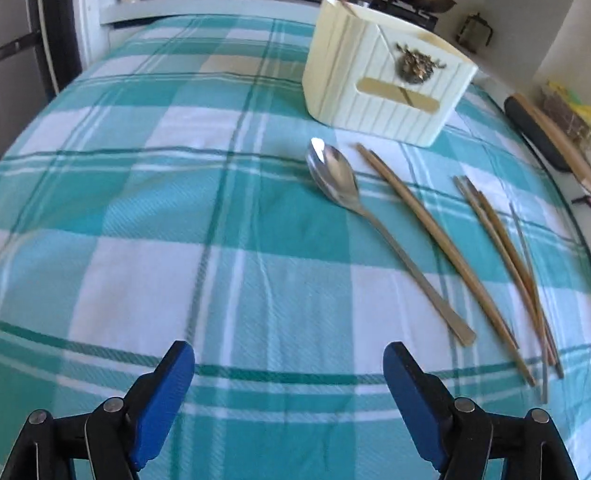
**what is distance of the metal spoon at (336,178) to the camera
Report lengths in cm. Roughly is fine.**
22 centimetres.

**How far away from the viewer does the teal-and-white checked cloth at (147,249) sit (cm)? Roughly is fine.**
17 centimetres.

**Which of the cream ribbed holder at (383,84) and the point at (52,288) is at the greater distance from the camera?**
The cream ribbed holder at (383,84).

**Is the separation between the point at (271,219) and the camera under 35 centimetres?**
Yes.

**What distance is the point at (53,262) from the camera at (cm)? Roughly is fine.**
15 centimetres.

